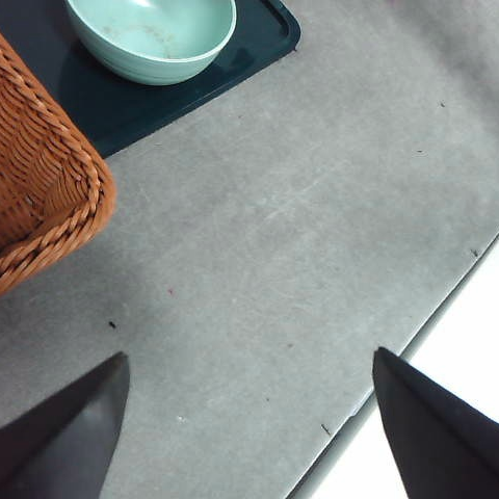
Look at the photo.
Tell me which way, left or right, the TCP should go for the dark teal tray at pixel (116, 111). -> With the gripper as reference, the dark teal tray at pixel (116, 111) sits to the left.
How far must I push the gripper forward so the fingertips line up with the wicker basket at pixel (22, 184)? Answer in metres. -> The remaining forward travel before the fingers are even with the wicker basket at pixel (22, 184) is 0.181 metres.
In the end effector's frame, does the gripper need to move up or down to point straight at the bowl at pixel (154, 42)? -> In the gripper frame, pointing straight at the bowl at pixel (154, 42) requires the gripper to move up.
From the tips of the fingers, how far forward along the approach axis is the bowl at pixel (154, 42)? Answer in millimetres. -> Counting only the direction the gripper points, the bowl at pixel (154, 42) is ahead of the jaw tips by 308 millimetres.
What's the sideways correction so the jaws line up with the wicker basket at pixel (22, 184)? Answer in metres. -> The arm's lateral step to align the jaws with the wicker basket at pixel (22, 184) is 0.142 metres left.
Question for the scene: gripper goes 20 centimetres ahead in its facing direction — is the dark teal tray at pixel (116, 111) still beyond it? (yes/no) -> yes
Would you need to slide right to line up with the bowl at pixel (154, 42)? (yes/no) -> no
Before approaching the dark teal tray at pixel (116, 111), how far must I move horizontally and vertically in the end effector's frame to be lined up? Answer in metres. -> In the gripper frame, pointing the fingers straight at the dark teal tray at pixel (116, 111) calls for a shift of 0.101 metres left and 0.045 metres up.
